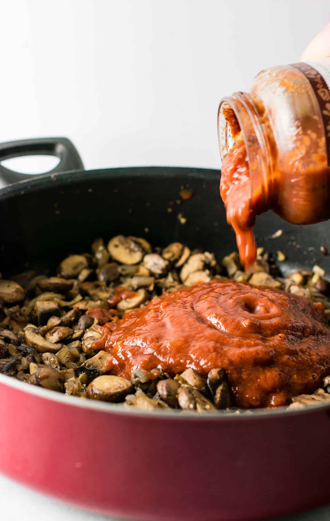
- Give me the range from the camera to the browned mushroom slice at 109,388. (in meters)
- 0.516m
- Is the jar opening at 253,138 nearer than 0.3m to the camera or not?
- no
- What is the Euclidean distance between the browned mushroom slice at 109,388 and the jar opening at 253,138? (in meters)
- 0.188m
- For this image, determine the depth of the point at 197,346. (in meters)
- 0.540m
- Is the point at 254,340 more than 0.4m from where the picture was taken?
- yes
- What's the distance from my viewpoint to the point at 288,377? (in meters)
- 0.539m
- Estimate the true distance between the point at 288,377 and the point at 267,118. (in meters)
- 0.177m
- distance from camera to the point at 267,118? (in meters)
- 0.505m
